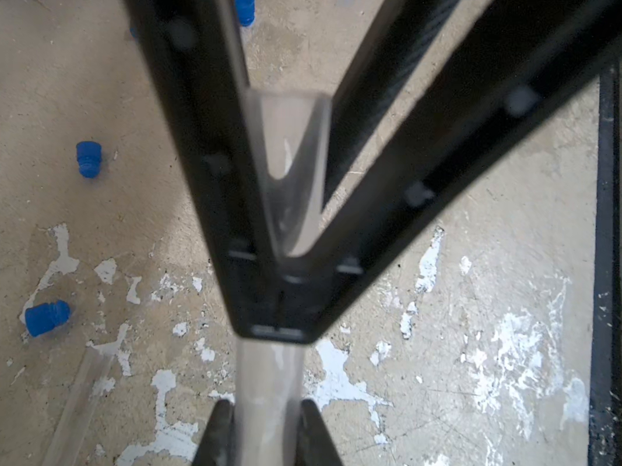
- Pixel (32, 225) — depth?
A: 24.1 centimeters
B: 40.4 centimeters
- A
- Pixel (494, 308) vs pixel (337, 3): is the first one farther from the camera?
A: No
B: Yes
- A
- Distance of pixel (354, 388) relative to pixel (348, 203)?
A: 18.6 centimeters
B: 11.3 centimeters
- A
- How far away from the viewer does pixel (147, 413) sit?
A: 42.2 centimeters
B: 21.3 centimeters
- B
